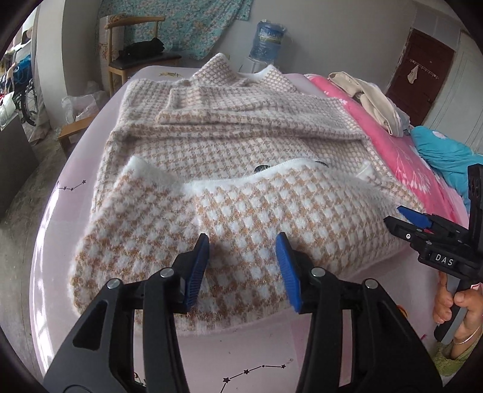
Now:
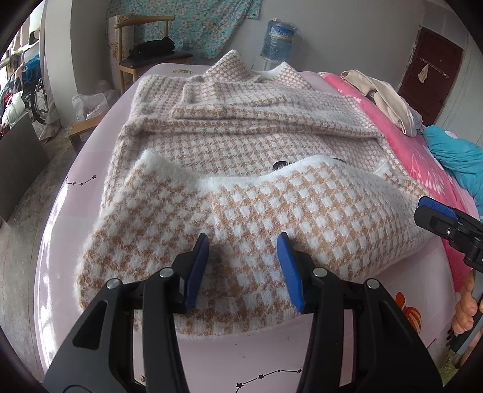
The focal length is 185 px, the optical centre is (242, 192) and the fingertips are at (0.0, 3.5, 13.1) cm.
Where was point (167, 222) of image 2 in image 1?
[153, 224]
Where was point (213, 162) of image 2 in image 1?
[197, 167]
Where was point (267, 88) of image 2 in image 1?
[252, 92]
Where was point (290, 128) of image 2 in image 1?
[273, 131]
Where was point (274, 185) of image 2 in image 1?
[256, 186]
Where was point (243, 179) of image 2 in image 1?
[225, 181]
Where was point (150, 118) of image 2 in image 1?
[137, 123]
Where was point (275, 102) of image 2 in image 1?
[259, 106]
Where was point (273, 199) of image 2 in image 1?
[254, 199]
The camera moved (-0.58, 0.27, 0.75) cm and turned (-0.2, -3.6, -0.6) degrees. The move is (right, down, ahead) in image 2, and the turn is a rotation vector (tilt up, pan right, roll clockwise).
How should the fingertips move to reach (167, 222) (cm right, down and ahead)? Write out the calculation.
Same point in image 1: (153, 224)
Lens distortion: small
With the camera's turn undone = (153, 224) rotated by (0.2, 3.6, 0.6) degrees = (167, 222)
Disparity in x = 167 - 167 = 0 px, too small to triangulate
Depth ≈ 12.5 cm
Right of the camera ≈ -5.5 cm
Down from the camera ≈ 2.1 cm
From the fingertips = (right, down, depth) - fingertips = (-5.5, 2.1, 12.5) - (0.0, 3.5, 13.1) = (-5.5, -1.4, -0.6) cm
Between the fingers? no
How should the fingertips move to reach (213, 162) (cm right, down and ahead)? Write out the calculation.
Same point in image 1: (197, 167)
Lens distortion: small
With the camera's turn undone = (197, 167) rotated by (0.2, 3.6, 0.6) degrees = (209, 166)
Disparity in x = 209 - 213 = -4 px, too small to triangulate
Depth ≈ 18.1 cm
Right of the camera = (x - centre x) · depth / focal length = (213 - 242) · 18.1 / 185 = -2.8 cm
Down from the camera = (y - centre y) · depth / focal length = (162 - 192) · 18.1 / 185 = -2.9 cm
From the fingertips = (right, down, depth) - fingertips = (-2.8, -2.9, 18.1) - (0.0, 3.5, 13.1) = (-2.8, -6.4, 5.0) cm
Between the fingers? no
